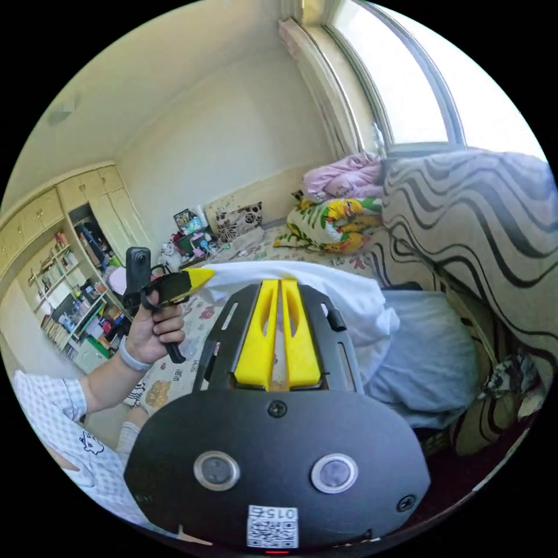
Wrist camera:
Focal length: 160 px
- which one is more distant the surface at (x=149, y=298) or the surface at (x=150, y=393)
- the surface at (x=150, y=393)
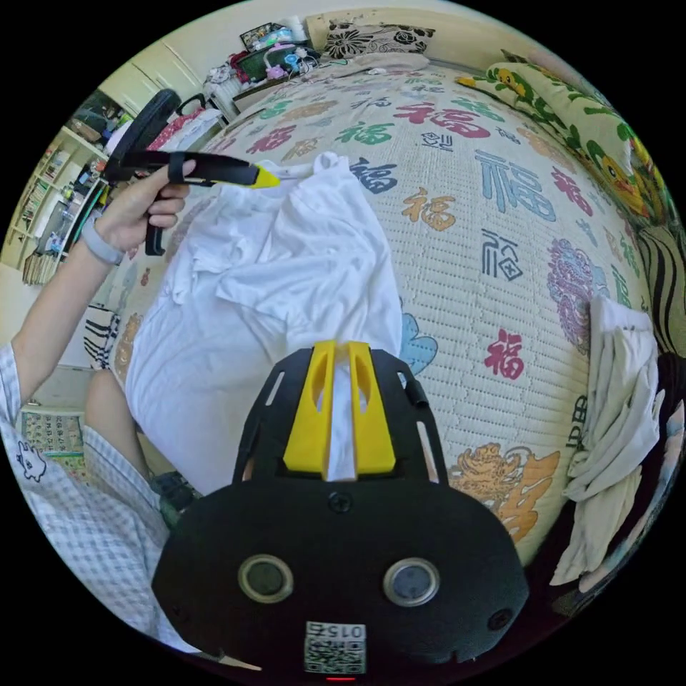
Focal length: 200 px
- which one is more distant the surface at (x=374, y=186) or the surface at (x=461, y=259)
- the surface at (x=374, y=186)
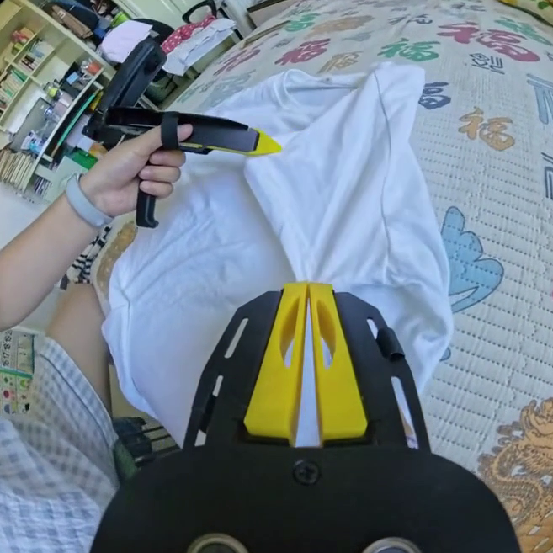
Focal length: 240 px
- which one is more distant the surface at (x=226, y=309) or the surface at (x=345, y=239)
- the surface at (x=226, y=309)
